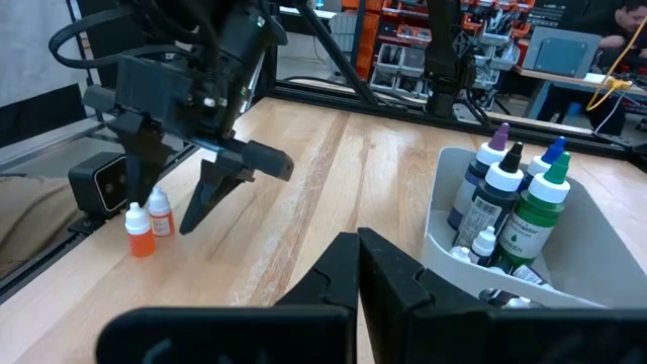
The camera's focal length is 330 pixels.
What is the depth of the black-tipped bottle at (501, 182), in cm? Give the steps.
Real size ~ 9.5 cm
Edges: (473, 240), (521, 144)
Apparent size = sqrt((521 - 473)**2 + (240 - 144)**2) = 107 px
Depth = focal length * real size / apparent size = 330 * 9.5 / 107 = 29.3 cm
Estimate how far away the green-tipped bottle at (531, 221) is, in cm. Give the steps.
Real size ~ 10.4 cm
Edges: (511, 260), (568, 152)
Apparent size = sqrt((568 - 511)**2 + (260 - 152)**2) = 122 px
Depth = focal length * real size / apparent size = 330 * 10.4 / 122 = 28.1 cm
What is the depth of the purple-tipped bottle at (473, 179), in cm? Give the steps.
Real size ~ 11.4 cm
Edges: (448, 219), (509, 125)
Apparent size = sqrt((509 - 448)**2 + (219 - 125)**2) = 112 px
Depth = focal length * real size / apparent size = 330 * 11.4 / 112 = 33.6 cm
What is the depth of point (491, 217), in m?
0.29
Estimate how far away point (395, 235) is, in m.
0.34
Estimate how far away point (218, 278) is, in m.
0.27
